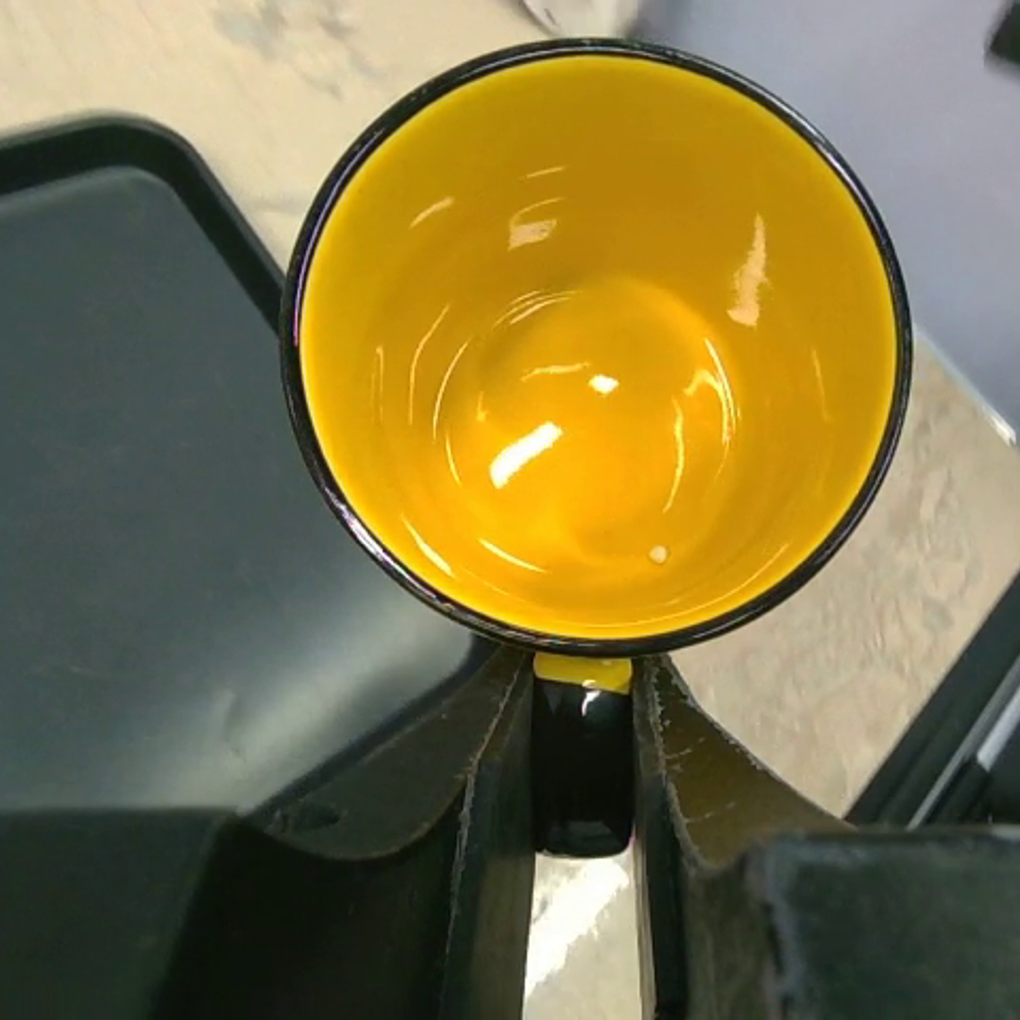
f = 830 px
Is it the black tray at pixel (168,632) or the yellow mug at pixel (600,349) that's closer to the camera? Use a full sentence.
Comparing the black tray at pixel (168,632) with the yellow mug at pixel (600,349), the nearer to the camera is the yellow mug.
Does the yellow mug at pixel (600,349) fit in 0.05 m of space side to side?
No.
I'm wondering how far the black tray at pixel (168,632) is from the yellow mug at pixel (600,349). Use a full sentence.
The vector from the yellow mug at pixel (600,349) to the black tray at pixel (168,632) has a length of 28.5 cm.
